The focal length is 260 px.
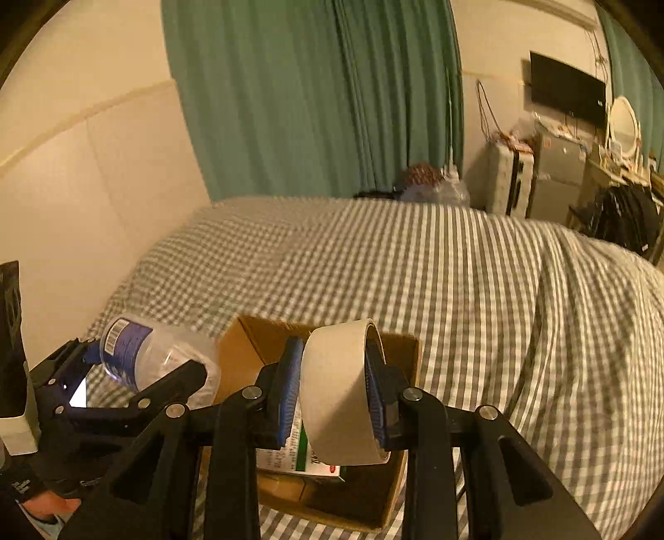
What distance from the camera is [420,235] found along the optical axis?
480 mm

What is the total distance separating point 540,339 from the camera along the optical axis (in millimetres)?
253

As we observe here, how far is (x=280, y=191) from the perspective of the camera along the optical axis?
125.6cm

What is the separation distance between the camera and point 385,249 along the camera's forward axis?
47.7 centimetres

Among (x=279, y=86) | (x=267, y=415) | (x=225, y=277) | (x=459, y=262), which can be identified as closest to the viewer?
(x=267, y=415)

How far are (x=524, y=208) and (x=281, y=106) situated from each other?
1642mm

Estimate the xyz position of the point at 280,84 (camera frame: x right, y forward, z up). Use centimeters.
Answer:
(-26.6, 102.6, 100.6)

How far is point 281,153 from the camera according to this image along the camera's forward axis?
118.7cm

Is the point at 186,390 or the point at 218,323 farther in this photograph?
the point at 218,323

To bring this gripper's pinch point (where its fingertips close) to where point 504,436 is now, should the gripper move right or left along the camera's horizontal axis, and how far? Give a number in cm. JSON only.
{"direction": "right", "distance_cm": 4.8}

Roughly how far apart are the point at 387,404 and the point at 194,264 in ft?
1.882

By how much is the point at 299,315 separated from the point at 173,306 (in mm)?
287

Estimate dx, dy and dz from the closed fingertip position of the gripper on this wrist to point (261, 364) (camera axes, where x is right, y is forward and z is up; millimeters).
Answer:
(-102, 213, -85)

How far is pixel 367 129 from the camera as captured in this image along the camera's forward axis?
1906 mm

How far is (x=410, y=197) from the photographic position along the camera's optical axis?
168.7 cm

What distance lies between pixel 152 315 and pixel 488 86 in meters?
2.294

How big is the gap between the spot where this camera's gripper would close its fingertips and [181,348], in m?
0.094

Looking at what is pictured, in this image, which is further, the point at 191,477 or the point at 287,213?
the point at 287,213

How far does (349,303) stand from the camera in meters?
0.413

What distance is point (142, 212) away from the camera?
57.5 centimetres

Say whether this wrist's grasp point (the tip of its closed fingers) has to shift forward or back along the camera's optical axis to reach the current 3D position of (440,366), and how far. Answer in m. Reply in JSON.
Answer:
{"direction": "forward", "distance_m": 0.175}

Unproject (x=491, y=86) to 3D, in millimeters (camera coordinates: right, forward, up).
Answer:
(1192, 1212, 1433)

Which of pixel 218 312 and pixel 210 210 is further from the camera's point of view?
pixel 210 210

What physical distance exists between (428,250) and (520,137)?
171.4 cm

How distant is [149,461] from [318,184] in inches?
64.38

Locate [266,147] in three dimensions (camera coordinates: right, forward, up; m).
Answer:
(-0.314, 1.078, 0.627)

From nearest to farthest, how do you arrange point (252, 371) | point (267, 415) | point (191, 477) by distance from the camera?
point (191, 477) < point (267, 415) < point (252, 371)
